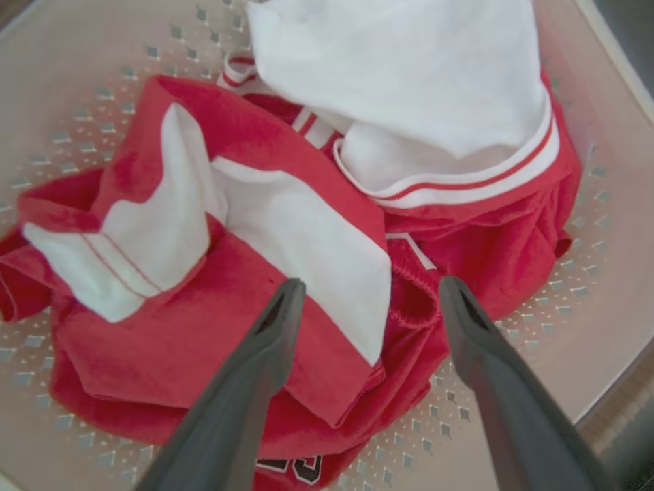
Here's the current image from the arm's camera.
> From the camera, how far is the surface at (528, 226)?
about 0.146 m
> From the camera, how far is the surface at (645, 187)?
about 0.126 m
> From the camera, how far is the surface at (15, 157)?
about 0.149 m
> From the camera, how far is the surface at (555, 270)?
about 0.162 m
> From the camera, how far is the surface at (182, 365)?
about 0.149 m
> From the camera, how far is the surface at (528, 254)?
about 0.152 m
